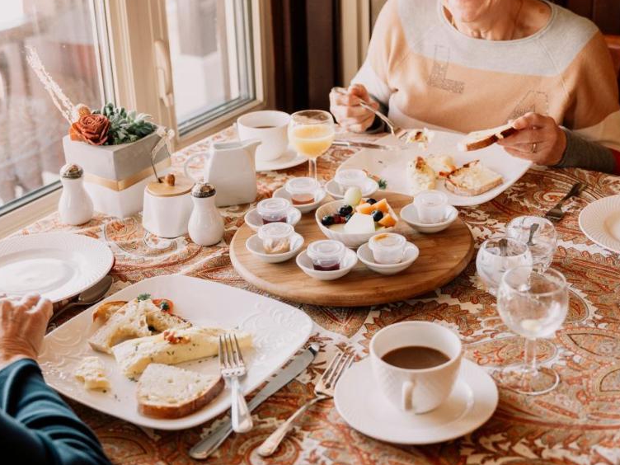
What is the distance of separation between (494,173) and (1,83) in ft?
4.01

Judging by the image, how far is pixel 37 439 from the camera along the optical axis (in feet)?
3.15

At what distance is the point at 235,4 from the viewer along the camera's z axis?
2.82 metres

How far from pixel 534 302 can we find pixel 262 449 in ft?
1.37

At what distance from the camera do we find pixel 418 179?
71.3 inches

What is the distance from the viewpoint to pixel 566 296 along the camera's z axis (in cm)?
118

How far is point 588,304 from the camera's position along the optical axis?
140 cm

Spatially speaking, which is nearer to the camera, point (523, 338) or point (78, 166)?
point (523, 338)

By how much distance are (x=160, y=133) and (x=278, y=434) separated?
0.91 m

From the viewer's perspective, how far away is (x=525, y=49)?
2.13 meters

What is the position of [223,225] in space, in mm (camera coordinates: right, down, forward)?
(-170, -14, 1683)

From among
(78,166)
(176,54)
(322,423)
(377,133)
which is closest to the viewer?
(322,423)

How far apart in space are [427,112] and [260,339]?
112 cm

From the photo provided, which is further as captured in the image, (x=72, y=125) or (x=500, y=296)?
(x=72, y=125)

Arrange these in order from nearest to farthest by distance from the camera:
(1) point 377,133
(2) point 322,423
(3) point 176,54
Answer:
1. (2) point 322,423
2. (1) point 377,133
3. (3) point 176,54

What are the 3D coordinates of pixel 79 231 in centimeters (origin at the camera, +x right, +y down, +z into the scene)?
(-46, 0, 174)

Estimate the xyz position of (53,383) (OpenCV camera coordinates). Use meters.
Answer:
(-0.37, 0.22, 1.24)

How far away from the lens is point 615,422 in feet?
3.68

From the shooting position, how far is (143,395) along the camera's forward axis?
118 centimetres

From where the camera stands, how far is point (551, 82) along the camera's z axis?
2100 millimetres

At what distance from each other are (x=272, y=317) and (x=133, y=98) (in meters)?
1.17

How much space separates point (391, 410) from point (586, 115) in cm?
122

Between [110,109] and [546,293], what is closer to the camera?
[546,293]
